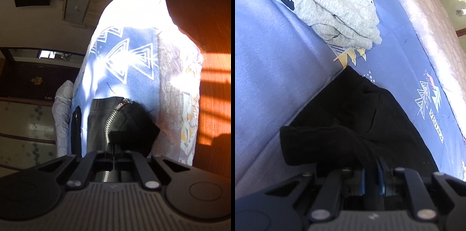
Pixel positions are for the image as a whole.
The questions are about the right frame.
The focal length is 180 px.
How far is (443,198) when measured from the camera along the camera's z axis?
0.222 ft

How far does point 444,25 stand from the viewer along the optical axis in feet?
3.27

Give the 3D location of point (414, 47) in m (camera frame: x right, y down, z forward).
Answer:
(0.256, -0.284, 0.664)

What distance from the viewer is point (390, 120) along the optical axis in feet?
1.20

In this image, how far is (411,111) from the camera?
1.674ft

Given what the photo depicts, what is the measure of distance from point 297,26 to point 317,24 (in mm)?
35

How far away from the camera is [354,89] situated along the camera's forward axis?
1.027 ft

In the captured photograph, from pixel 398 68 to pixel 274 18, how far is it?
0.38 m

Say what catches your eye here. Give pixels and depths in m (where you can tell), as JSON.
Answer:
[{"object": "pale quilt", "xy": [441, 38]}, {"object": "blue printed bed sheet", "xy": [237, 62], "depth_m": 0.195}, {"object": "folded grey garment", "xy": [326, 2], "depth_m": 0.278}]

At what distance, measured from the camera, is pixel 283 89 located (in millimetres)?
243

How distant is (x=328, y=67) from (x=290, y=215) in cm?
28.6

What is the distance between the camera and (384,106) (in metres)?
0.36

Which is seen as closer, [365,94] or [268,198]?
[268,198]

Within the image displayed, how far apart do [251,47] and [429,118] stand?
0.60 metres

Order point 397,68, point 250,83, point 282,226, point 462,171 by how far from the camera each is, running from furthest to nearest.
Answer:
1. point 462,171
2. point 397,68
3. point 250,83
4. point 282,226

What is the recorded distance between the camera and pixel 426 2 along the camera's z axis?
0.87 m

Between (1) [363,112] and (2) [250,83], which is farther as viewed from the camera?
(1) [363,112]

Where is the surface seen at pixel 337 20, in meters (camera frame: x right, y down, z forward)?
(-0.029, -0.182, 0.309)
